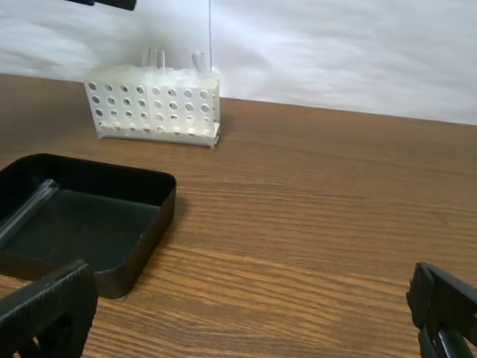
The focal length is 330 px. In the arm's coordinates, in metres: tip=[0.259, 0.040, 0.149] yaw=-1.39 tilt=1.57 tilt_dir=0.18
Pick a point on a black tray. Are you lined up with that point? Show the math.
Black tray: pixel (62, 209)
Where the gripper would land if lowered vertically: below the picture
Offset right in the picture ≈ -0.213 m
Offset up in the picture ≈ 0.195 m
Picture right, in the arm's axes = (cos(yaw), sin(yaw)) = (cos(-1.39), sin(-1.39)) = (0.180, -0.984)
Picture up, in the arm's axes = (-sin(yaw), cos(yaw)) = (0.984, 0.180)
Move = offset right · picture right + offset up · picture up = -0.213 · (0.180, -0.984) + 0.195 · (0.984, 0.180) = (0.154, 0.245) m
Target = tip + move = (0.259, 0.040) + (0.154, 0.245) = (0.413, 0.285) m
Length of the move = √(0.154² + 0.245²) = 0.289 m
Lined up (within 0.02 m)? 0.289 ≥ 0.02, so no
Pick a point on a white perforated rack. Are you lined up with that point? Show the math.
White perforated rack: pixel (155, 102)
Where the gripper would land if lowered vertically: below the picture
Offset right in the picture ≈ -0.151 m
Offset up in the picture ≈ 0.350 m
Picture right, in the arm's axes = (cos(yaw), sin(yaw)) = (cos(-1.39), sin(-1.39)) = (0.180, -0.984)
Picture up, in the arm's axes = (-sin(yaw), cos(yaw)) = (0.984, 0.180)
Move = offset right · picture right + offset up · picture up = -0.151 · (0.180, -0.984) + 0.350 · (0.984, 0.180) = (0.317, 0.212) m
Target = tip + move = (0.259, 0.040) + (0.317, 0.212) = (0.576, 0.252) m
Length of the move = √(0.317² + 0.212²) = 0.381 m
Lined up (within 0.02 m)? 0.381 ≥ 0.02, so no
